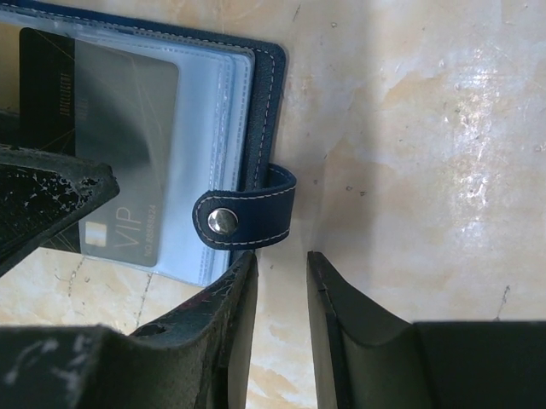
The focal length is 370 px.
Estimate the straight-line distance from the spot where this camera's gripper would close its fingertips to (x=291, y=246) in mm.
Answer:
7

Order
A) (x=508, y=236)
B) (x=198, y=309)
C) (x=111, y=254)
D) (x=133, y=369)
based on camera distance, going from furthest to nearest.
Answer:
(x=111, y=254), (x=508, y=236), (x=198, y=309), (x=133, y=369)

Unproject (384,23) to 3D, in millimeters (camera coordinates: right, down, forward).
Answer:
(36, -58, 117)

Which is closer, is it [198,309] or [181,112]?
[198,309]

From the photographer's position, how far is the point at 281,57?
128 mm

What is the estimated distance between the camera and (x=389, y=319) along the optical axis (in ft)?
0.259

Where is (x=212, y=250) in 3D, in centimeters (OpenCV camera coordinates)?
(-2.5, 1.9, 15.3)

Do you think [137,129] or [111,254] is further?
[111,254]

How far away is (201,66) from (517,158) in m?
0.112

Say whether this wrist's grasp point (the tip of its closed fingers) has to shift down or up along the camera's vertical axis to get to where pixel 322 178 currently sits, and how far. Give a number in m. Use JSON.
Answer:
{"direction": "up", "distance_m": 0.031}

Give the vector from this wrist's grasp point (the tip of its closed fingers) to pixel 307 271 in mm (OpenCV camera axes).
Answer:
(10, 6, 0)

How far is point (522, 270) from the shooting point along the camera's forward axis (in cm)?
13.0

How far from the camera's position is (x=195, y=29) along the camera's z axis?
13.4cm

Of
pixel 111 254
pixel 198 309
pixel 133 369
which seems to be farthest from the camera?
pixel 111 254

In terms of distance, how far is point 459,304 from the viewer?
141mm

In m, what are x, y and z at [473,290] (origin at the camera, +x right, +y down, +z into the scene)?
(0.078, 0.034, 0.138)

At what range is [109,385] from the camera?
3.6 centimetres

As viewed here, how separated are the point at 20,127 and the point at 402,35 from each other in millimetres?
141

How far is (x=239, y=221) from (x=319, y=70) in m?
0.059

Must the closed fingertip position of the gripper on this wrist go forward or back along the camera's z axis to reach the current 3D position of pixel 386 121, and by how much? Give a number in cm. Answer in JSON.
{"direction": "back", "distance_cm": 2.2}

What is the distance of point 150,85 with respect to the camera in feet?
0.439

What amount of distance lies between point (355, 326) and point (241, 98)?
8.7 cm

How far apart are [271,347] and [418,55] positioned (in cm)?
13.7

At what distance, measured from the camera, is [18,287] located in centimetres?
20.6

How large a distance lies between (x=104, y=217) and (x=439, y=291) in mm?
139

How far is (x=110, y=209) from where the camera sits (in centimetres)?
15.3
